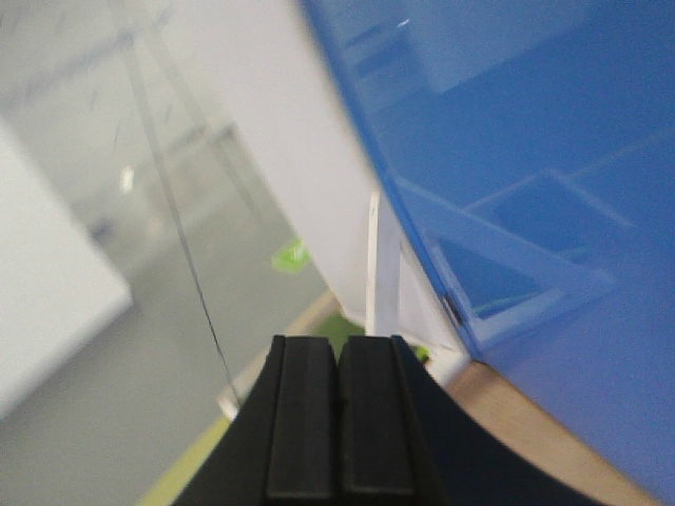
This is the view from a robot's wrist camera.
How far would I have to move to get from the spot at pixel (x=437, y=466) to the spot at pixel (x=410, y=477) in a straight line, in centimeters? 0.4 cm.
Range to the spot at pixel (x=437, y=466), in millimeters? 69 mm.
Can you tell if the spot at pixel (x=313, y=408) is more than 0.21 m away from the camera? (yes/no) No.
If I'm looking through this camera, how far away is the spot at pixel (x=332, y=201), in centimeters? 152.4 cm.
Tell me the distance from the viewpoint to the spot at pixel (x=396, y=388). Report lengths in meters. 0.090 m.
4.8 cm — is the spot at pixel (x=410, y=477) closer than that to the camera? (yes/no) No.
